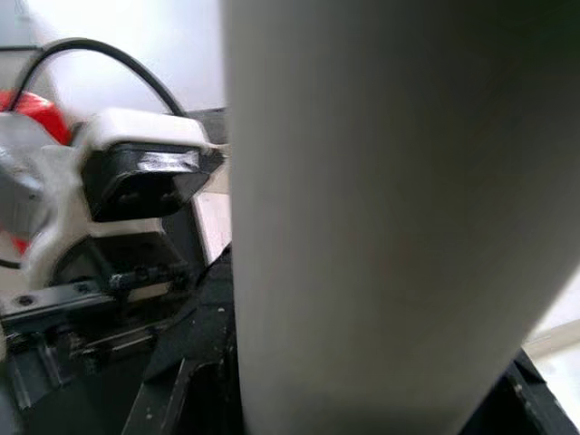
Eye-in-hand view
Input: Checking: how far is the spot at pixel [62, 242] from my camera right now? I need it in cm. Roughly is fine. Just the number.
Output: 15
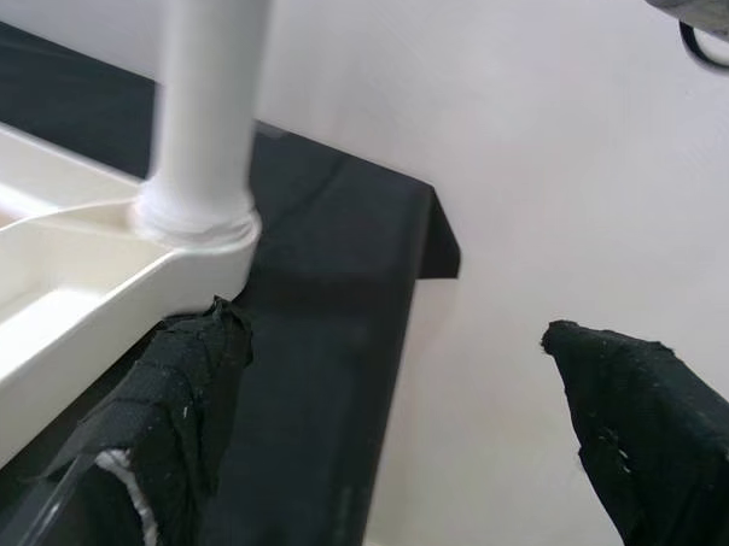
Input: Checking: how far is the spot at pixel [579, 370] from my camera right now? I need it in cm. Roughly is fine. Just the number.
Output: 9
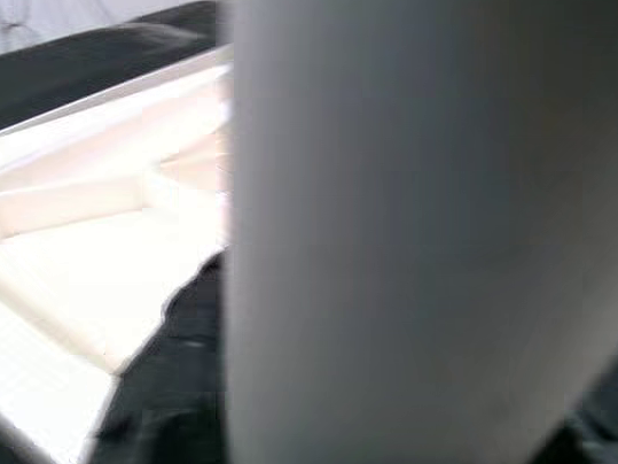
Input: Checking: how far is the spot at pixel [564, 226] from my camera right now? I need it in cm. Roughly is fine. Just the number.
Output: 5
